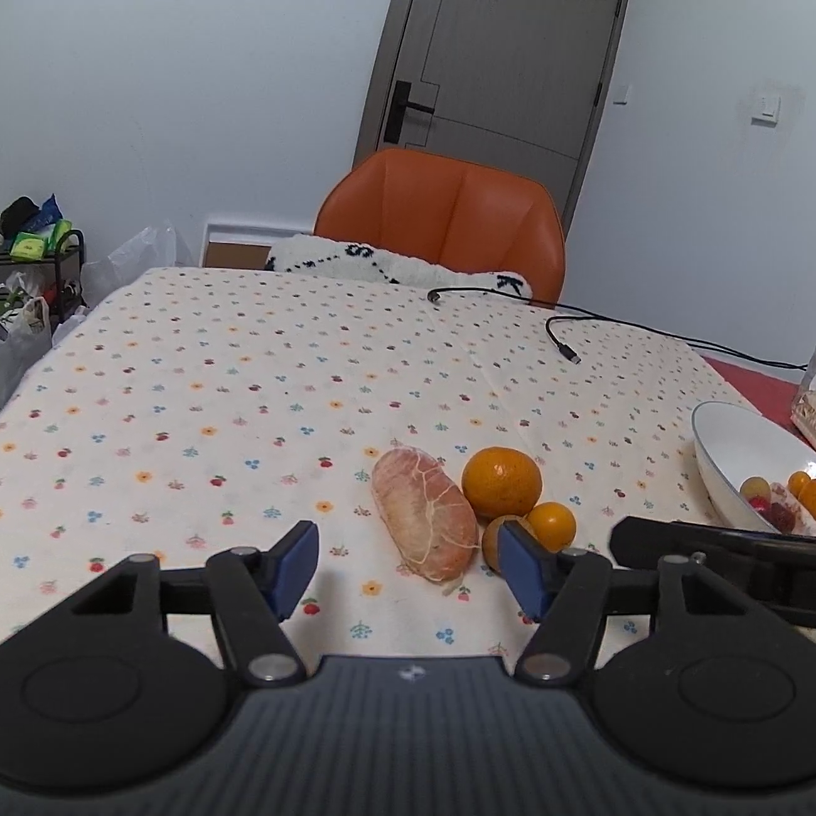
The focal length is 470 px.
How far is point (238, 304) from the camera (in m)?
0.380
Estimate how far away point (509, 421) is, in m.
0.308
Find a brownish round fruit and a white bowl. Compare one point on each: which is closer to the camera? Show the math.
Brownish round fruit: pixel (501, 480), depth ≈ 20.6 cm
White bowl: pixel (737, 445), depth ≈ 32.4 cm
Depths: 20.6 < 32.4
Closer: brownish round fruit
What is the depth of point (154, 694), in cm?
4.7
